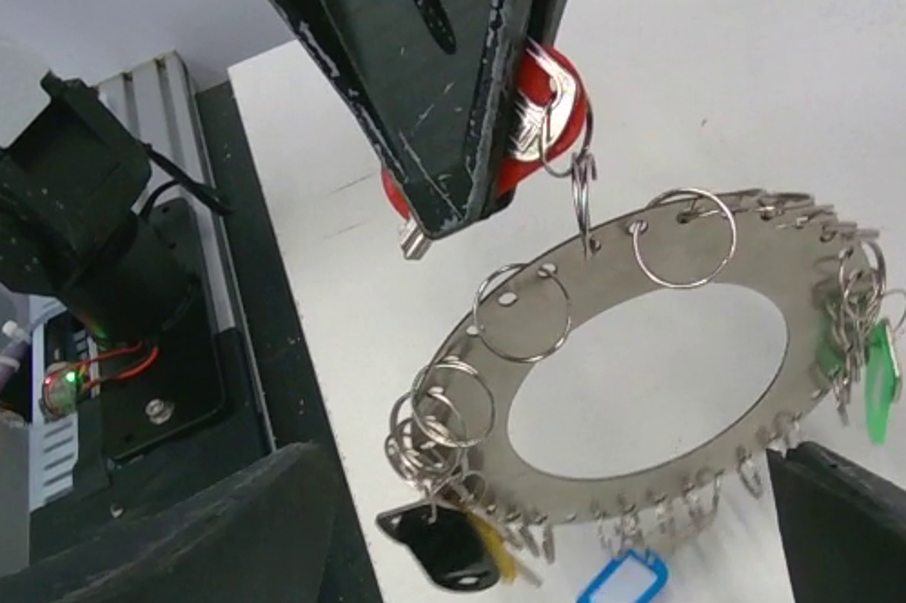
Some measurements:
How far forward is the red-tagged key at [549, 86], measured from the fingertips along where the gripper points? The approach depth from the fingertips to the red-tagged key at [549, 86] is about 5 cm.
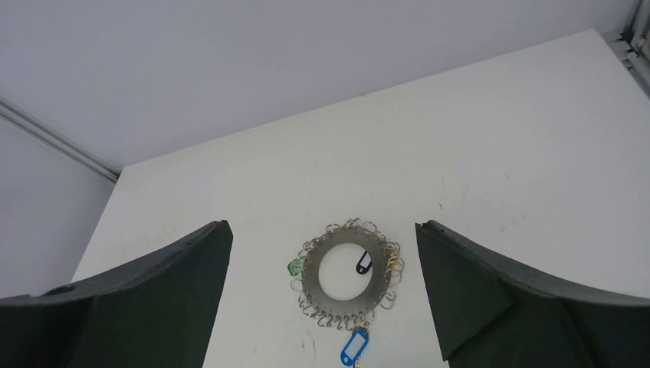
How far forward is the green-tagged key at [294, 266], measured from the fingertips along where the gripper points? The approach depth from the fingertips to the green-tagged key at [294, 266] is about 16 cm.
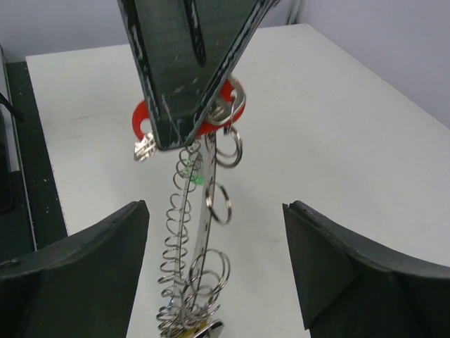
How far forward is the black tag at [190, 34], measured from the fingertips along where the gripper points? The approach depth from the fingertips to the black tag at [190, 34] is about 3 cm.
